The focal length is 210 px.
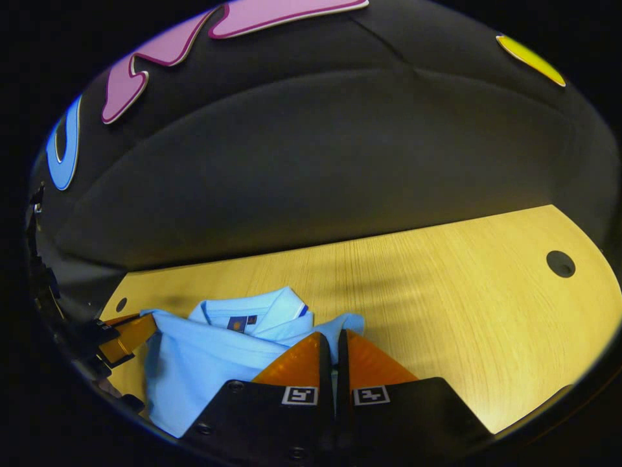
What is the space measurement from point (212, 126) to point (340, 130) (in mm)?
123

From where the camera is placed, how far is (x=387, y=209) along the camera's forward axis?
0.774 ft

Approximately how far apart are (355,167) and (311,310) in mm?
175

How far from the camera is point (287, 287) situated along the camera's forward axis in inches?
9.34

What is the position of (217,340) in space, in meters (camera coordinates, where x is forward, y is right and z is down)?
(0.180, -0.105, 0.129)

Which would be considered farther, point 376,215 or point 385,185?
point 376,215

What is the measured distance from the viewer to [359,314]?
0.186 meters

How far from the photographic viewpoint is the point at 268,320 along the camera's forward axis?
205mm

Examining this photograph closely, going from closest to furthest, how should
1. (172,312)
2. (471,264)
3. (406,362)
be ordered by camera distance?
(406,362), (471,264), (172,312)

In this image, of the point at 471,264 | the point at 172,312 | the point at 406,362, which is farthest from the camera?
the point at 172,312

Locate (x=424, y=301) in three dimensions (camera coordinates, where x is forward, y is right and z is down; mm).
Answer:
(171, 109, 76)

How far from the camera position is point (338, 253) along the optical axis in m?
0.276

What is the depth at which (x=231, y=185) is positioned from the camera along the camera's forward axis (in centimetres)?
21.5

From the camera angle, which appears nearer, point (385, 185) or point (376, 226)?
point (385, 185)

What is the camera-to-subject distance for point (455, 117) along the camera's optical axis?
13.3 cm

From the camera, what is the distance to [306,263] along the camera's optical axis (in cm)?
27.8

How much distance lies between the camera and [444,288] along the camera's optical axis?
17.3cm

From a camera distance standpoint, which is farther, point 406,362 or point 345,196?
point 345,196

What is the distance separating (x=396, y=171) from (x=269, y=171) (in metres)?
0.132

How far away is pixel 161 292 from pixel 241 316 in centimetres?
22.6

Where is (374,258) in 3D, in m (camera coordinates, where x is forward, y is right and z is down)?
(0.248, 0.078, 0.035)

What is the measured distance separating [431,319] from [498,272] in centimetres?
10.7

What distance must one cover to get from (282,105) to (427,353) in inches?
10.61
